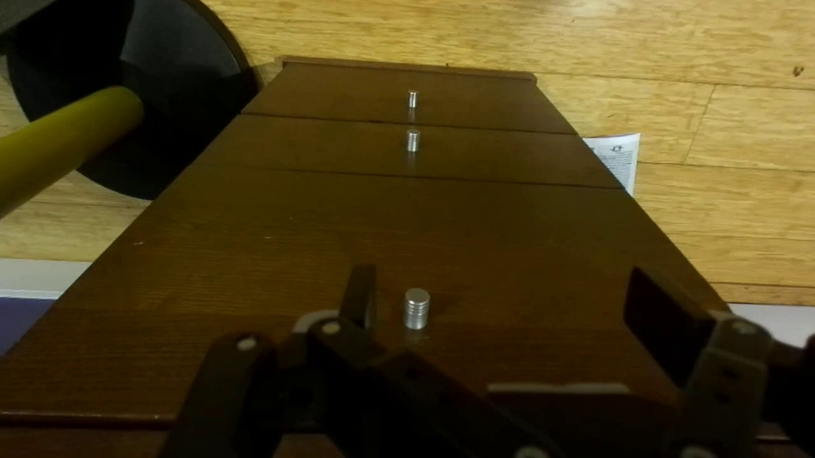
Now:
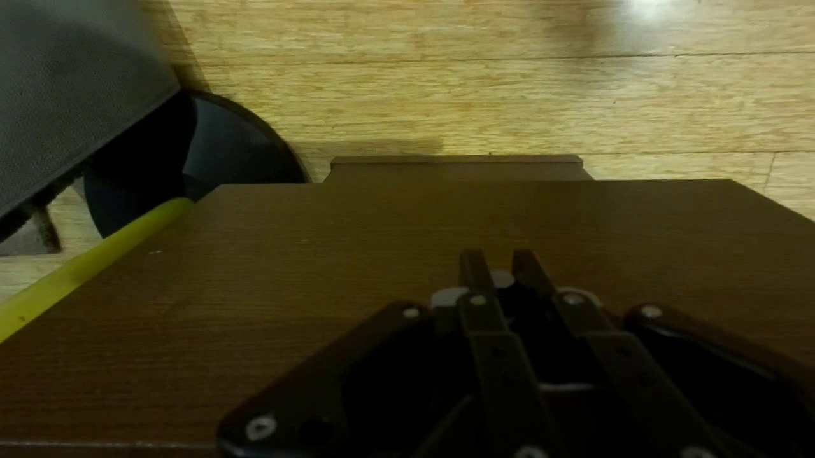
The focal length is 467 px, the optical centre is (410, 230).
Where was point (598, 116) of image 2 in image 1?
[556, 33]
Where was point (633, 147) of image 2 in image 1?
[586, 69]
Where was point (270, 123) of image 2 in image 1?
[217, 13]
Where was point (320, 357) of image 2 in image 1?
on the gripper
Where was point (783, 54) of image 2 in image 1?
out of view
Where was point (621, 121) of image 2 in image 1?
[577, 41]
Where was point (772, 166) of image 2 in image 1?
[710, 98]
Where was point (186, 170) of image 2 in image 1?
[124, 57]
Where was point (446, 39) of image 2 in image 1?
out of view
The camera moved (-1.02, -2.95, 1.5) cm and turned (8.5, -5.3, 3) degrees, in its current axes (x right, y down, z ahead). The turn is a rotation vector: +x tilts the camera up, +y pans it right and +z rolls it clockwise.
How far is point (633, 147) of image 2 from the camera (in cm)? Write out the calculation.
In image 1: (586, 69)
Lens distortion: small
Without the rotation = (586, 69) rotated by (-8.5, 5.3, -3) degrees = (622, 129)
Shift in y = 129 - 147 = -18 px
Pixels from centre = 129 - 230 = -101 px
Depth = (focal length * move down - pixels from centre * move ahead) / shift = (467 * (-2.95) - (-101) * 1.5) / (-18) = (-1377.65 - (-151.5)) / (-18) = -1226.15 / (-18) = 68.1 cm
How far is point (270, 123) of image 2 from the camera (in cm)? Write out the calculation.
In image 1: (217, 13)
Lens distortion: small
Without the rotation = (217, 13) rotated by (-8.5, 5.3, -3) degrees = (266, 106)
Shift in y = 106 - 123 = -17 px
Pixels from centre = 106 - 230 = -124 px
Depth = (focal length * move down - pixels from centre * move ahead) / shift = (467 * (-2.95) - (-124) * 1.5) / (-17) = (-1377.65 - (-186)) / (-17) = -1191.65 / (-17) = 70.1 cm
